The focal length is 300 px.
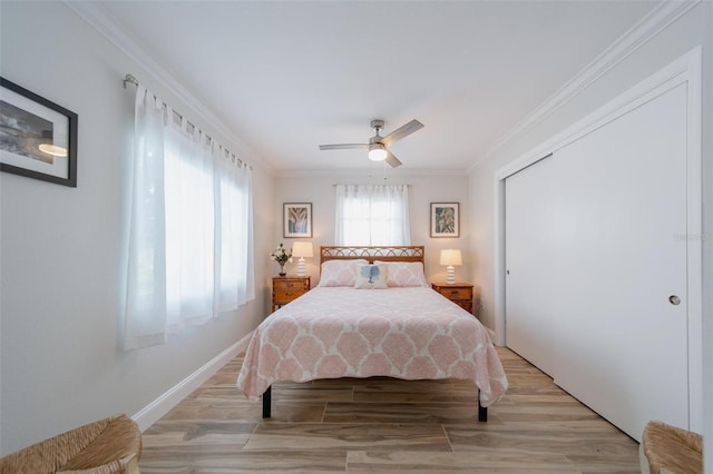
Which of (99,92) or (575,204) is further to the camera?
(575,204)

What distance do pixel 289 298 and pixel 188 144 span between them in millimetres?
2462

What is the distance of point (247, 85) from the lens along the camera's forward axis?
240 cm

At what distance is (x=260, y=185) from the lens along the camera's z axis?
4.26 metres

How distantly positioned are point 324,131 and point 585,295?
280 cm

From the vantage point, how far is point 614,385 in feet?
6.81

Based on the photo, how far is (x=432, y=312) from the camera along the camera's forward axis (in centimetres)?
240

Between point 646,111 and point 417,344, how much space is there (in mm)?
2058

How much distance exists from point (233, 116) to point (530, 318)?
3.66 metres

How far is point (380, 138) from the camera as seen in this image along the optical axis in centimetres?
294

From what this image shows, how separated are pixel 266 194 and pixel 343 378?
9.44ft

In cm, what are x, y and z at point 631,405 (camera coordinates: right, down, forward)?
(178, 109, 195)

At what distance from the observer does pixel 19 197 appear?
1391mm

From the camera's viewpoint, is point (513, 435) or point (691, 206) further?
point (513, 435)

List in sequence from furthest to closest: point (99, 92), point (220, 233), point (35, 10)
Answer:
point (220, 233) → point (99, 92) → point (35, 10)

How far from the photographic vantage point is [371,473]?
1.70m

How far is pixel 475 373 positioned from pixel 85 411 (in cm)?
237

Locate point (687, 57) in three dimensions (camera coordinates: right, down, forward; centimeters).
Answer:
(176, -96, 161)

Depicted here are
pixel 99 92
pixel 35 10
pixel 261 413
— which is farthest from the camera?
pixel 261 413

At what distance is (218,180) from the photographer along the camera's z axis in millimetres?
2953

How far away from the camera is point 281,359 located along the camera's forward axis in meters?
2.16

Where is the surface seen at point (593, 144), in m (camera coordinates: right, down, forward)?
(1.76, -0.69, 2.24)
